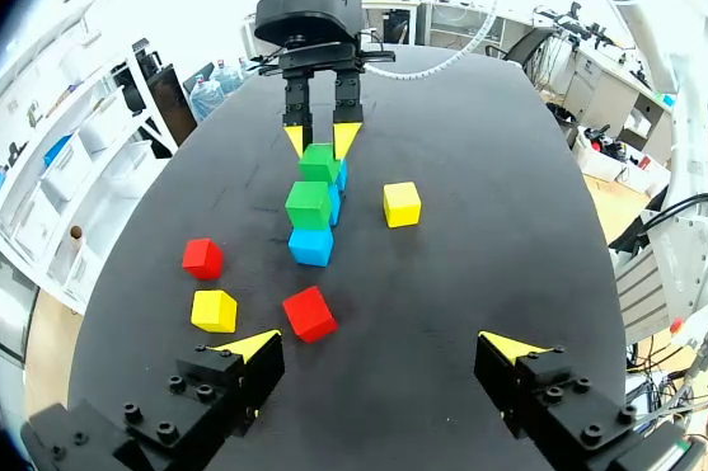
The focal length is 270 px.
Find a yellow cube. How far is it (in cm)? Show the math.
Pixel: (401, 199)
Opposite edges: (400, 183), (405, 225)
Apparent span = √((405 - 400)² + (225 - 183)²) = 42 px
True span ≈ 4.2 cm
Depth = focal length × true span / apparent span = 270 × 4.2 / 42 = 27.0 cm
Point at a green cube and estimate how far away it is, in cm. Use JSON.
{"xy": [308, 206], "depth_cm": 20.6}
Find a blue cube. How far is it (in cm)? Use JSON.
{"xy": [310, 245], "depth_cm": 21.9}
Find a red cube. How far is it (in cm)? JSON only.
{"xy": [310, 318], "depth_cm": 18.6}
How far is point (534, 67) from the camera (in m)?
1.81
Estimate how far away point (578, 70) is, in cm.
125.1
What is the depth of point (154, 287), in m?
0.23
